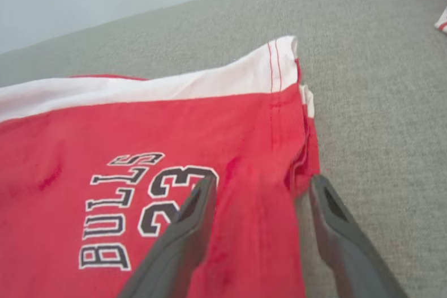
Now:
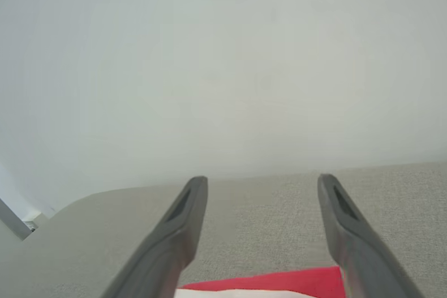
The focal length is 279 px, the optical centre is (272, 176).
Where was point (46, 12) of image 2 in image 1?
out of view
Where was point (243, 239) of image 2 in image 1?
[64, 63]
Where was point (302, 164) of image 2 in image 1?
[173, 3]
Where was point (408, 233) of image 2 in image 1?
[239, 27]
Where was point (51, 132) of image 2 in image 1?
out of view
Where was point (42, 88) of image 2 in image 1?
out of view
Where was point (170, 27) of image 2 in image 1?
out of view
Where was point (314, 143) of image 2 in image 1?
out of view
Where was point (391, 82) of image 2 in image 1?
out of view
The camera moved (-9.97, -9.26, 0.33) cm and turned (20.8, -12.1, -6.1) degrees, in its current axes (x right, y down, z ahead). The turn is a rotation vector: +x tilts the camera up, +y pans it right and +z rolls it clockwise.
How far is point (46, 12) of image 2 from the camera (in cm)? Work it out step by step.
Match in image 1: out of view, so can't triangulate
Estimated depth ≈ 56.7 cm
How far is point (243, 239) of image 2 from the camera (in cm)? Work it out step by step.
Match in image 1: (64, 63)
Lens distortion: too large to triangulate
Estimated depth ≈ 32.7 cm
